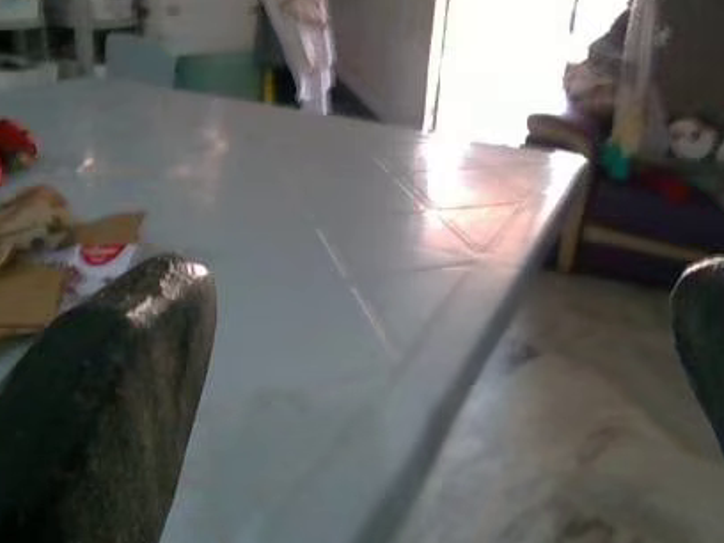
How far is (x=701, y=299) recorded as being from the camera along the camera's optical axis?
9.6 centimetres

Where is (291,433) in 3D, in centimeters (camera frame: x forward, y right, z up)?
(30.4, -2.9, -6.7)

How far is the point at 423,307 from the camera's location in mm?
422

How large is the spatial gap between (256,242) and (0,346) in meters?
0.192

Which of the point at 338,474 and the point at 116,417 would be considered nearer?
the point at 116,417

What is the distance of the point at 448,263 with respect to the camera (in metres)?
0.488

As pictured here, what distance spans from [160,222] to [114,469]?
0.472m

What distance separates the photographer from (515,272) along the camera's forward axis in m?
0.482

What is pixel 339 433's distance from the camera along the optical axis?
12.05 inches

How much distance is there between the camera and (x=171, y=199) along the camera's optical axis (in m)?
0.576

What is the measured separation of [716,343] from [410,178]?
0.594m

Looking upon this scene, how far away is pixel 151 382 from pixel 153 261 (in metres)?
0.026

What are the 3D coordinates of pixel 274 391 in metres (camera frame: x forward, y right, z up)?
(0.331, -0.040, -0.054)

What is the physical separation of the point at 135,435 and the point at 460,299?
0.374m

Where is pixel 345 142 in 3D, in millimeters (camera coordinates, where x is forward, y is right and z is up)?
(787, -19, 142)

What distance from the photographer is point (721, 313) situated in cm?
8.9

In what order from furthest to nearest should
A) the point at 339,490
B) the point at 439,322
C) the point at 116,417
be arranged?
the point at 439,322 > the point at 339,490 > the point at 116,417

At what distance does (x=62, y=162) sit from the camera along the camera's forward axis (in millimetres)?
654

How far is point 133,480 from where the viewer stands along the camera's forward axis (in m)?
0.073

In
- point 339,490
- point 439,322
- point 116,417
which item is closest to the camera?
point 116,417

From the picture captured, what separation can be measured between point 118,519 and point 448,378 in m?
0.292

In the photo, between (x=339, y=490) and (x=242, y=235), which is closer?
(x=339, y=490)
